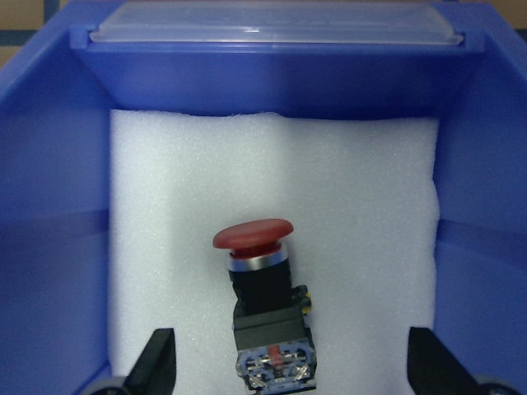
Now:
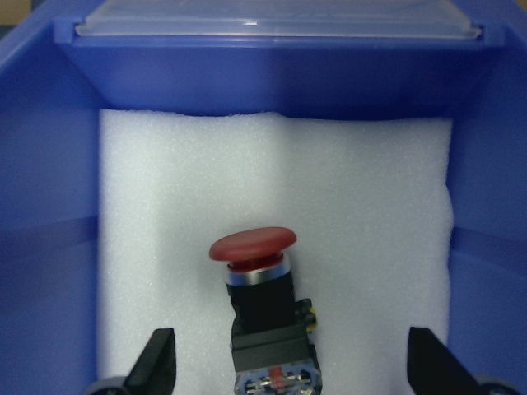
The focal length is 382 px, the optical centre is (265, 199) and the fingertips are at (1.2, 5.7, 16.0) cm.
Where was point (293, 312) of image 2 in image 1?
[290, 297]
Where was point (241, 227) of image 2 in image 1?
[242, 219]
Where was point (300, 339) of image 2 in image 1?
[296, 320]
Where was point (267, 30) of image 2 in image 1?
[266, 37]
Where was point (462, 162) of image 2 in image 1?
[447, 159]
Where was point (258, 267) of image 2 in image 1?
[258, 254]
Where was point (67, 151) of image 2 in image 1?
[81, 148]
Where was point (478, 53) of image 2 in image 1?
[460, 58]
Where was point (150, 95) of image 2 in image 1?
[157, 97]
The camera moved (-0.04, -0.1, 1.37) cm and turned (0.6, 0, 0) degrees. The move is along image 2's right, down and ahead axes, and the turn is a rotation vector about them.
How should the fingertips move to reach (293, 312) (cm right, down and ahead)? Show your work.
Same point in image 1: (290, 297)
Lens distortion: small
Without the rotation = (290, 297) rotated by (-0.6, 0, 0) degrees = (290, 301)
Disparity in y = 301 - 312 = -11 px
Pixels from centre = 301 - 199 = 102 px
Depth = (focal length · move down - pixels from centre · move ahead) / disparity = (382 · (-0.1) - 102 · 1.37) / (-11) = (-38.2 - 139.74) / (-11) = -177.94 / (-11) = 16.2 cm
Right of the camera = (x - centre x) · depth / focal length = (293 - 265) · 16.2 / 382 = 1.2 cm
Down from the camera = (y - centre y) · depth / focal length = (312 - 199) · 16.2 / 382 = 4.8 cm
From the fingertips = (right, down, depth) - fingertips = (1.2, 4.8, 16.2) - (1.2, 5.7, 16.0) = (0.0, -0.9, 0.2) cm
Between the fingers? yes
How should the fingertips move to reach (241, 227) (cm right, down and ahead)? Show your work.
Same point in image 1: (242, 219)
Lens distortion: small
Without the rotation = (242, 219) rotated by (-0.6, 0, 0) degrees = (242, 223)
Disparity in y = 223 - 227 = -4 px, too small to triangulate
Depth ≈ 18.6 cm
Right of the camera = (x - centre x) · depth / focal length = (241 - 265) · 18.6 / 382 = -1.2 cm
Down from the camera = (y - centre y) · depth / focal length = (227 - 199) · 18.6 / 382 = 1.4 cm
From the fingertips = (right, down, depth) - fingertips = (-1.2, 1.4, 18.6) - (1.2, 5.7, 16.0) = (-2.4, -4.3, 2.6) cm
Between the fingers? no
